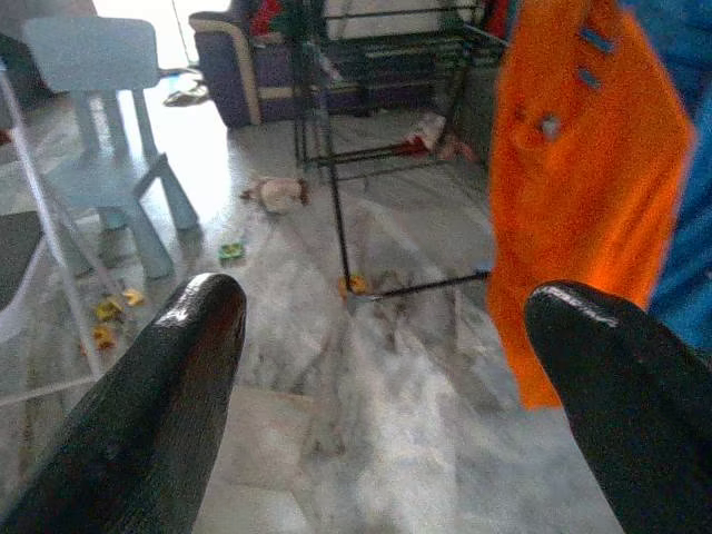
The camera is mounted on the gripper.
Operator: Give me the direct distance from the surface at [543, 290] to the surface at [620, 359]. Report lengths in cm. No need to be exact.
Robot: Approximately 3 cm.
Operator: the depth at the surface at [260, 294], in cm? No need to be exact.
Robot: Roughly 122 cm from the viewpoint.
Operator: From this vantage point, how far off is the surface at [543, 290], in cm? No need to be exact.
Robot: About 10 cm.
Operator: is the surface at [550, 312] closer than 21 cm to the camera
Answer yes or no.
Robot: yes
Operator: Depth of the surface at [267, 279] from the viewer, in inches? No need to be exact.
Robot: About 50 in.
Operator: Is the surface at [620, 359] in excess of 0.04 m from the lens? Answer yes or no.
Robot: yes
